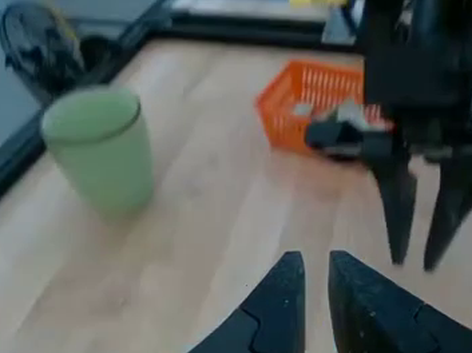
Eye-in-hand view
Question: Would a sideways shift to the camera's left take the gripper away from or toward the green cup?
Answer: toward

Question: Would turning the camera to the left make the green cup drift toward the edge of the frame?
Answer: no

